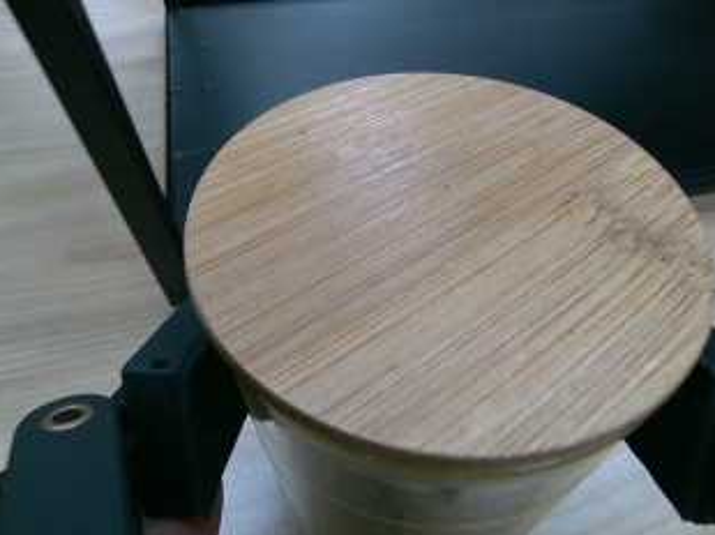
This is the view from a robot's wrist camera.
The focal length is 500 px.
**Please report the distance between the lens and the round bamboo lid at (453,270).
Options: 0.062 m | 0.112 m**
0.062 m

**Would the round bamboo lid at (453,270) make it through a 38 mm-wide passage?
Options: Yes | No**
No

